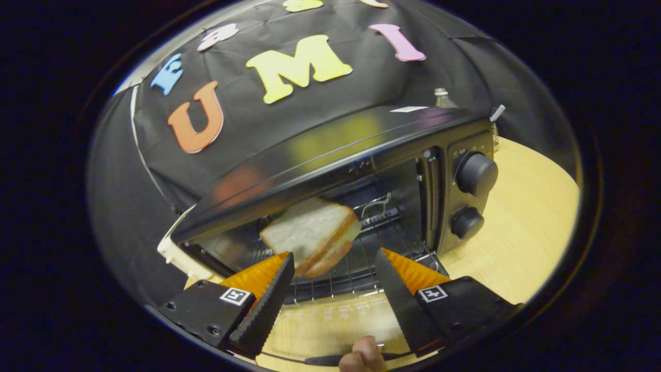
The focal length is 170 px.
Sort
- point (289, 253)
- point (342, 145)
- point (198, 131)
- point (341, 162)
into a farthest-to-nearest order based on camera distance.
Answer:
point (198, 131) > point (289, 253) > point (342, 145) > point (341, 162)

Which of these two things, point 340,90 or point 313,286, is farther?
point 340,90

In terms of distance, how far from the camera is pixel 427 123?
8.8 cm

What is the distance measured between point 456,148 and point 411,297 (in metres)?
0.10

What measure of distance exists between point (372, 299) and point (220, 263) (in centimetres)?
19.2

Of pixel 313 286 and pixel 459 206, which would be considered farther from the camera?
pixel 313 286

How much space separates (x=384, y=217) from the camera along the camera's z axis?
0.771 feet

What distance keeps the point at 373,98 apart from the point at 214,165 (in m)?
0.68

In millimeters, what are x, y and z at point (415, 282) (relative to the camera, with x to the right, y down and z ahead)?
(51, 64, 83)

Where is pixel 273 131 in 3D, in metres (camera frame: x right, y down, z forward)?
(-0.218, -0.249, 0.536)

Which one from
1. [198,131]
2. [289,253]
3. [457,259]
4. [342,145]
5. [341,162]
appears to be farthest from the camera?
[198,131]

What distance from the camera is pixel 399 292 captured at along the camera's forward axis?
0.08 metres

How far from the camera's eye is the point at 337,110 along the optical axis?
0.52 meters

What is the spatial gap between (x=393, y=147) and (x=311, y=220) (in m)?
0.13

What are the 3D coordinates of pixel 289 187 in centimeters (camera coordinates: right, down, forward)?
(-2.5, -0.4, 9.1)

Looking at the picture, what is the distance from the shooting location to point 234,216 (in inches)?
3.96

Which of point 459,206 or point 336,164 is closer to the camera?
point 336,164

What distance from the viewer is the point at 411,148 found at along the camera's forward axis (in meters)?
0.08

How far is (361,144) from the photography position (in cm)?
9.6

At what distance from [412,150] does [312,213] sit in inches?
5.53

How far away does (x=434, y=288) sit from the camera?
0.217ft

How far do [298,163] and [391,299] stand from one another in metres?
0.13

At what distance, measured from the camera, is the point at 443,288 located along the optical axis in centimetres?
6.3
